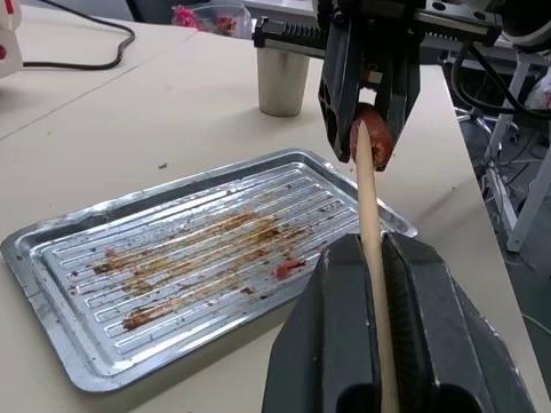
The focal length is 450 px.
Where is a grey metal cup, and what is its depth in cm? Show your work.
Position in the image: (280, 70)
Edges: (258, 82), (304, 82)
Size in pixels = 304 - 258 = 46 px
Physical size: about 4.8 cm
Depth = focal length * physical size / size in pixels = 450 * 4.8 / 46 = 47.0 cm
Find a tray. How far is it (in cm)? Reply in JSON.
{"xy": [133, 279], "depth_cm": 25.6}
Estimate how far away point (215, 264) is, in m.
0.276
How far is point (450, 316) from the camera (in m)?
0.067
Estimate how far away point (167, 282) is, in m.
0.258
